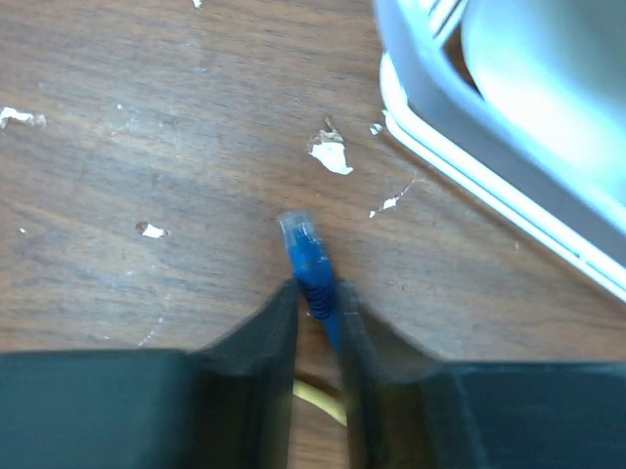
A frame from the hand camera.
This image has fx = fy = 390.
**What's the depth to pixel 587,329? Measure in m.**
0.164 m

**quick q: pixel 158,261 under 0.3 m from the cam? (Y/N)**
Y

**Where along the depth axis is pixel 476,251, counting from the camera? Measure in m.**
0.158 m

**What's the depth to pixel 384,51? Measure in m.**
0.145 m

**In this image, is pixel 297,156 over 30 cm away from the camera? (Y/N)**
N

